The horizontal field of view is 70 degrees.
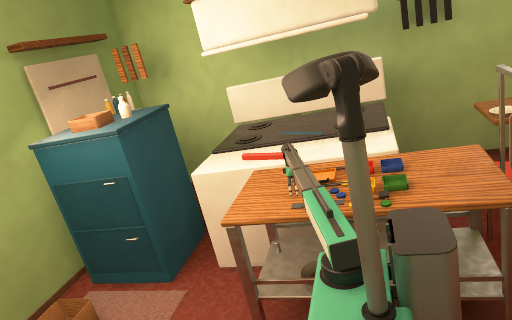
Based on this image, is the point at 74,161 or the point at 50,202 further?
the point at 50,202

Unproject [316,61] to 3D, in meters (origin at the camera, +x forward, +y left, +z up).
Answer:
(0.796, -0.131, 0.214)

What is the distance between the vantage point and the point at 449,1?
11.564 feet

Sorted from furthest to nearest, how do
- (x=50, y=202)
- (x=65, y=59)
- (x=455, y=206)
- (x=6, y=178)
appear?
1. (x=65, y=59)
2. (x=50, y=202)
3. (x=6, y=178)
4. (x=455, y=206)

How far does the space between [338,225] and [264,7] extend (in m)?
2.489

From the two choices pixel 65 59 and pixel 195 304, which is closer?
pixel 195 304

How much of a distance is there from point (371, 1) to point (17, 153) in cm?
318.6

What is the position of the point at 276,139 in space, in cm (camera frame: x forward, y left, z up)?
(312.8, -17.5, 17.5)

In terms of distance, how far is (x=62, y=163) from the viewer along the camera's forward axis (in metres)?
2.953

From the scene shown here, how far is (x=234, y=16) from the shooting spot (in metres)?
3.208

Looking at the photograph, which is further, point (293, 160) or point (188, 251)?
point (188, 251)

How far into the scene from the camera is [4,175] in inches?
118.03

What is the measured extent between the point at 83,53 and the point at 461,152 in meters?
3.767

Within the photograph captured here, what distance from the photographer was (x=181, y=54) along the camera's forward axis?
14.813 ft

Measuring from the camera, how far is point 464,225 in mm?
2965

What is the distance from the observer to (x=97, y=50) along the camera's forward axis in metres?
4.217

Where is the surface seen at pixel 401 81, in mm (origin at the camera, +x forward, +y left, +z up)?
(3993, -1582, 854)

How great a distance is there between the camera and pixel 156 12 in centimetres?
439.7

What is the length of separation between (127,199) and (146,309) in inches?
34.42

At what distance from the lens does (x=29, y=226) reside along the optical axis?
10.343ft

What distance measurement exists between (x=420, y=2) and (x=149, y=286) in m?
3.674

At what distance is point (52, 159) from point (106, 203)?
0.559 meters

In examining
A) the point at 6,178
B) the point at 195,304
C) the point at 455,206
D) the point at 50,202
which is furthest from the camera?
the point at 50,202
